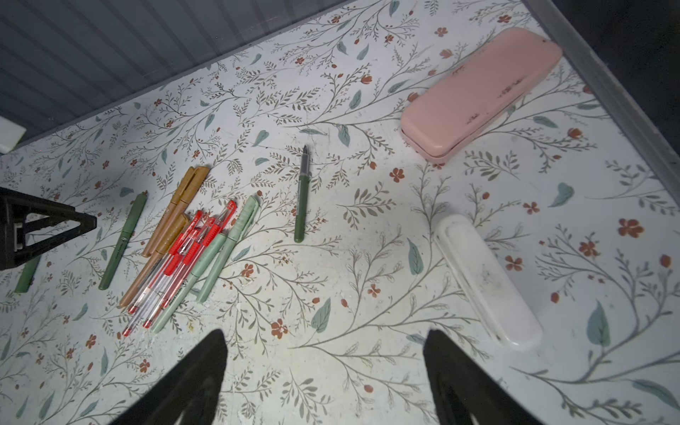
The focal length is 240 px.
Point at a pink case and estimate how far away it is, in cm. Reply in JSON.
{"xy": [447, 117], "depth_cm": 25.1}
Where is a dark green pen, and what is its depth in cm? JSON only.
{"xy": [303, 183], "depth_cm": 30.1}
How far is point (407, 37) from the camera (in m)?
0.345
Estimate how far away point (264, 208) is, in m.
0.316
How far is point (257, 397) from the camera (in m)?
0.243
